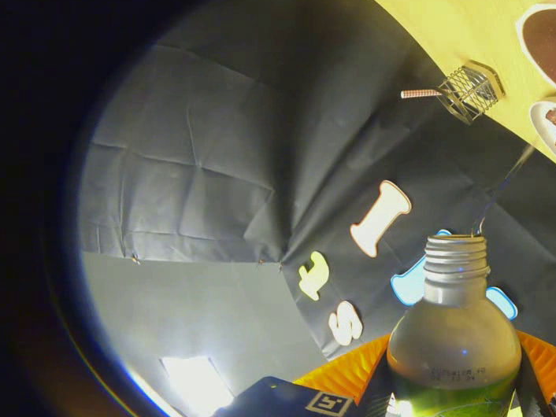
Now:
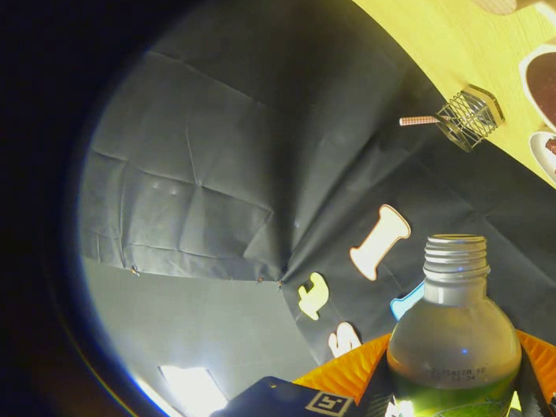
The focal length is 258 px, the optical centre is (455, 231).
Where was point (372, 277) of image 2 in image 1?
[372, 253]
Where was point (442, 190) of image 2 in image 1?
[443, 165]
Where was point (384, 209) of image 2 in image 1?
[385, 185]
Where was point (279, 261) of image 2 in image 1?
[280, 241]
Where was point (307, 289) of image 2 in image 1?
[307, 269]
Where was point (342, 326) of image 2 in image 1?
[342, 305]
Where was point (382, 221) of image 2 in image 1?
[382, 197]
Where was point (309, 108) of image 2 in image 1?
[310, 88]
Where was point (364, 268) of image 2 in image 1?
[364, 245]
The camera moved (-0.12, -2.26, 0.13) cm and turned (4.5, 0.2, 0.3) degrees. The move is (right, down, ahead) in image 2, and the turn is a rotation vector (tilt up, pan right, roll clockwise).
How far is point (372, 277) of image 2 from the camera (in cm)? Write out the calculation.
In image 1: (372, 253)
Lens distortion: too large to triangulate
Depth ≈ 85.0 cm
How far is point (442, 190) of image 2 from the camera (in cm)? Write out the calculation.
In image 1: (443, 165)
Lens distortion: too large to triangulate
Depth ≈ 75.6 cm
